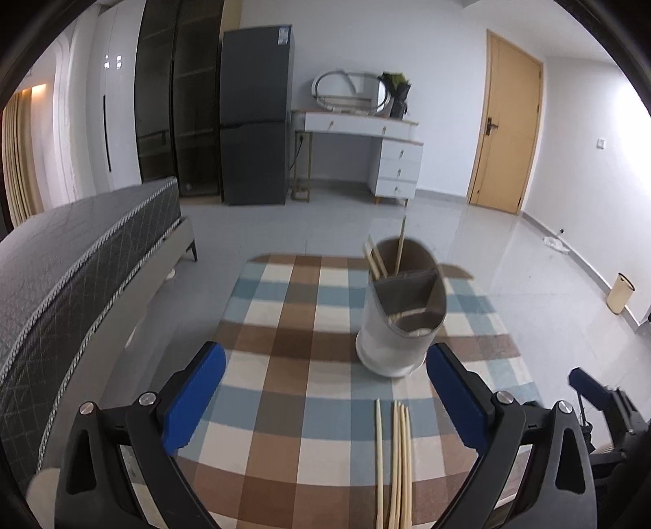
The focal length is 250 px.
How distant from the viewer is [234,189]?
173.5cm

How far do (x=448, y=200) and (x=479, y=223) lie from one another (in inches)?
21.25

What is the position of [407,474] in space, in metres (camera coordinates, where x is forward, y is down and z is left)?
(0.229, 0.246, -0.103)

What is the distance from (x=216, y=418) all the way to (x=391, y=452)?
23.8 cm

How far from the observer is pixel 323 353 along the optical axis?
392 mm

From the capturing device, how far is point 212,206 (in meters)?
1.813

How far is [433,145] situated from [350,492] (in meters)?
2.625

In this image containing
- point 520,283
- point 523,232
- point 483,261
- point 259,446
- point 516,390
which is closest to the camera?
point 259,446

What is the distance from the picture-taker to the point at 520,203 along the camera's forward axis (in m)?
2.398

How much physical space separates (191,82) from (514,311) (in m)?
2.558

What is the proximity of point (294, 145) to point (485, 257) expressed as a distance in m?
1.767

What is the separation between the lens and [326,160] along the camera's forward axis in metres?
2.164

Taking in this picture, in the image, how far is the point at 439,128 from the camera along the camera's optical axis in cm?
194.5

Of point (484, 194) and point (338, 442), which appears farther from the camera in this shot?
point (484, 194)

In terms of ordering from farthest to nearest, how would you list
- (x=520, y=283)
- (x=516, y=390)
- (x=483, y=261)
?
(x=483, y=261), (x=520, y=283), (x=516, y=390)

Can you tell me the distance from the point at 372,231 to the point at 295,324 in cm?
126.3

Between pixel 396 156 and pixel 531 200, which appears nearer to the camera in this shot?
pixel 396 156

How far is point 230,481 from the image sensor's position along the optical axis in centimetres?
21.2

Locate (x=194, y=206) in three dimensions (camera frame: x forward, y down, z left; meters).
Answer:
(1.825, -0.593, 1.082)

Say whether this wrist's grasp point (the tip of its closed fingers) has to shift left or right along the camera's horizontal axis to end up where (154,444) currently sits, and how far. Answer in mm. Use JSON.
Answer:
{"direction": "left", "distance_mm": 45}

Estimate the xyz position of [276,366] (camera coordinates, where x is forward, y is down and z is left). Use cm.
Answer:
(36.5, 13.6, 7.4)

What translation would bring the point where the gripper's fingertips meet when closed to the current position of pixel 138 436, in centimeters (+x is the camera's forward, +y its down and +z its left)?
(-8.7, 0.9, 5.1)

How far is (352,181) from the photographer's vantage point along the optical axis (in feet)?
7.509

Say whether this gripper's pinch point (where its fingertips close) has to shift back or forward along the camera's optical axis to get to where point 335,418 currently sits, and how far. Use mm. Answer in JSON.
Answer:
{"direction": "forward", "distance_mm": 170}

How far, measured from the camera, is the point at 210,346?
0.327ft

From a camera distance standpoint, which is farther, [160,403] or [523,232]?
[523,232]

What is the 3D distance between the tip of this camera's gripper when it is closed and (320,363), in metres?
0.264
